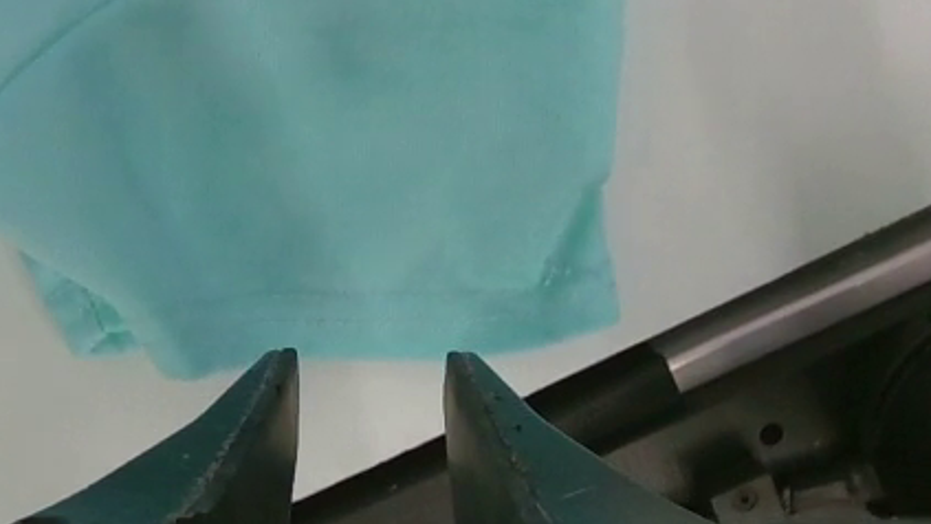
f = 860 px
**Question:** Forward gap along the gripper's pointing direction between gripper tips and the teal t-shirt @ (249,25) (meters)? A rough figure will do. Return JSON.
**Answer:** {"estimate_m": 0.09}

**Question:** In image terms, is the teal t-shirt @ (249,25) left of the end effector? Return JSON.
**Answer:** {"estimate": true}

